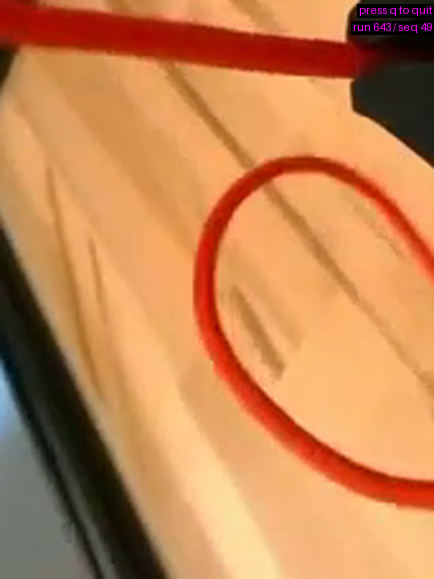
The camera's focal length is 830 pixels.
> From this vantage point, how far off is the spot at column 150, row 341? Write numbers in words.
Three hundred forty-six millimetres.
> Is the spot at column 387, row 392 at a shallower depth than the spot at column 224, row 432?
Yep.
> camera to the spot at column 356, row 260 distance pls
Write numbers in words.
Two hundred sixty-one millimetres.
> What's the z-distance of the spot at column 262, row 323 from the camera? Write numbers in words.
Two hundred ninety-five millimetres.
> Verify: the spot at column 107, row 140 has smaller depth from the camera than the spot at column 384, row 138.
Nope.
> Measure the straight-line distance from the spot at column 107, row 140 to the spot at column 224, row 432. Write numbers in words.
One hundred forty-five millimetres.
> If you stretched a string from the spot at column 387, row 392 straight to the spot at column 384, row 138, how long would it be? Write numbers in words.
Seventy-seven millimetres.
